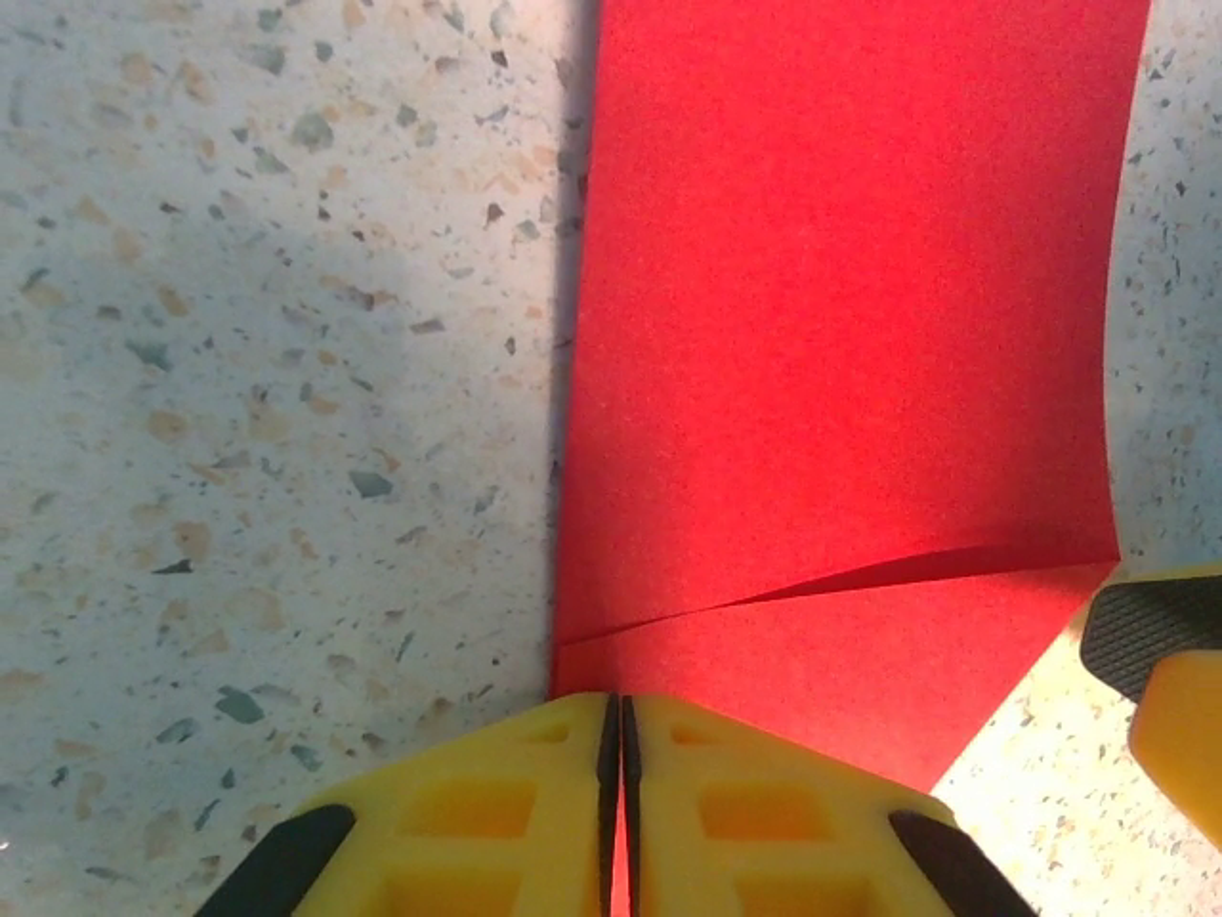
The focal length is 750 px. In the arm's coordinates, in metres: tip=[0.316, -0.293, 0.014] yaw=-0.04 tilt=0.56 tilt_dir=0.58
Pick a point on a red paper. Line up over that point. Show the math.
Red paper: at (884, 679)
Going straight down, the gripper lands at: (611, 720)
Gap right in the image ≈ 0.046 m
Gap up in the image ≈ -0.003 m
Image right, in the arm's axes = (cos(yaw), sin(yaw)) = (cos(-0.04), sin(-0.04)) = (0.999, -0.040)
Image up, in the arm's axes = (-sin(yaw), cos(yaw)) = (0.040, 0.999)
Move = gap right × image right + gap up × image up = 0.046 × (0.999, -0.040) + (-0.003) × (0.040, 0.999) = (0.046, -0.005) m
New position = tip + move = (0.316, -0.293) + (0.046, -0.005) = (0.362, -0.298) m
Distance to move = √(0.046² + (-0.005)²) = 0.046 m
Lined up before the move (within 0.02 m)? 0.046 ≥ 0.02, so no
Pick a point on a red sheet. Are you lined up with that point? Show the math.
Red sheet: at (837, 373)
Going straight down, the gripper lands at: (611, 720)
Gap right in the image ≈ 0.033 m
Gap up in the image ≈ 0.044 m
Image right, in the arm's axes = (cos(yaw), sin(yaw)) = (cos(-0.04), sin(-0.04)) = (0.999, -0.040)
Image up, in the arm's axes = (-sin(yaw), cos(yaw)) = (0.040, 0.999)
Move = gap right × image right + gap up × image up = 0.033 × (0.999, -0.040) + 0.044 × (0.040, 0.999) = (0.035, 0.043) m
New position = tip + move = (0.316, -0.293) + (0.035, 0.043) = (0.351, -0.250) m
Distance to move = √(0.035² + 0.043²) = 0.055 m
Lined up (within 0.02 m)? 0.055 ≥ 0.02, so no
